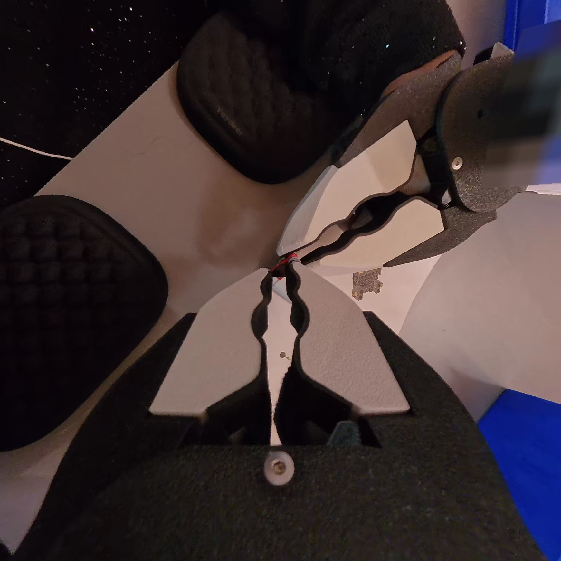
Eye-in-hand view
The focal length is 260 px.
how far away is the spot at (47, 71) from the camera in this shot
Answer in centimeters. 18.5 centimeters, roughly.
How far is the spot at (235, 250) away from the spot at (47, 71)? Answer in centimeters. Best guess: 17.3 centimeters.
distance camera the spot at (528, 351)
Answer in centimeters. Depth: 27.8 centimeters.
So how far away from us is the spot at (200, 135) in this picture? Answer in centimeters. Its depth is about 21.6 centimeters.
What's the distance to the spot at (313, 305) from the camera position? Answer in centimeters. Somewhere near 9.7 centimeters.
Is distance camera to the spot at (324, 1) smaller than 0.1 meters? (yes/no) no
